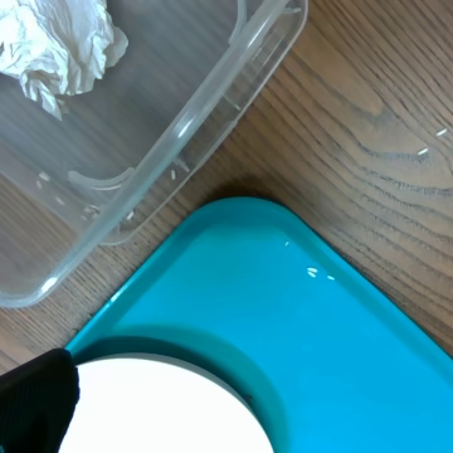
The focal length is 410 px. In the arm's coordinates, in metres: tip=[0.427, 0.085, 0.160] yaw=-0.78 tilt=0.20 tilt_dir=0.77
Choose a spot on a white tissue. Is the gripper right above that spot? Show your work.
White tissue: pixel (52, 39)
Spot straight below the gripper: (272, 216)
Offset right in the picture ≈ -0.101 m
Offset up in the picture ≈ 0.092 m
Picture right, in the arm's axes = (cos(yaw), sin(yaw)) = (cos(-0.78), sin(-0.78)) = (0.711, -0.703)
Picture up, in the arm's axes = (-sin(yaw), cos(yaw)) = (0.703, 0.711)
Move = offset right * picture right + offset up * picture up = -0.101 * (0.711, -0.703) + 0.092 * (0.703, 0.711) = (-0.007, 0.136) m
Target = tip + move = (0.427, 0.085) + (-0.007, 0.136) = (0.420, 0.221) m
Distance to move = sqrt((-0.007)^2 + 0.136^2) = 0.136 m
Lined up (within 0.02 m)? 0.136 >= 0.02, so no
